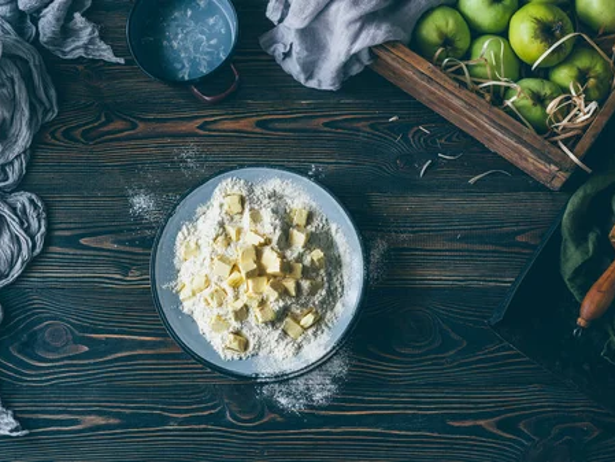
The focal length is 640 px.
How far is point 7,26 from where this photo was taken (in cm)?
133

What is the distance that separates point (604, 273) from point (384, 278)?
0.40 metres

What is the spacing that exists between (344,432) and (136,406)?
1.40 ft

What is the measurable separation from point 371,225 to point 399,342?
245mm

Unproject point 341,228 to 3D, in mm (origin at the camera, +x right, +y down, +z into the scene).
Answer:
(67, -5, 1265)

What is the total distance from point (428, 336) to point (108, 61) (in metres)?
0.90

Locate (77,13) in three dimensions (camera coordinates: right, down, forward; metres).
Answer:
(-0.49, -0.47, 1.35)

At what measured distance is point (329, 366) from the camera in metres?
1.30

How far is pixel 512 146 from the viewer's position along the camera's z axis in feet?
4.04

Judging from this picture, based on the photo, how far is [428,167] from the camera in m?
1.37

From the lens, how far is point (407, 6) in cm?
123

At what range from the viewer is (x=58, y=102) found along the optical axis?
4.47 feet

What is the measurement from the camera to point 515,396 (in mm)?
1316

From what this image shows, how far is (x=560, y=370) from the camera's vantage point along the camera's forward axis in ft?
4.07

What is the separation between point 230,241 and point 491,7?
0.66 meters

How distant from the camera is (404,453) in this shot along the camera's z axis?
1.30 meters

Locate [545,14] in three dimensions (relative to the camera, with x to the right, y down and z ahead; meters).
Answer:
(0.43, -0.39, 1.18)

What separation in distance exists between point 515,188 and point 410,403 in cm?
50
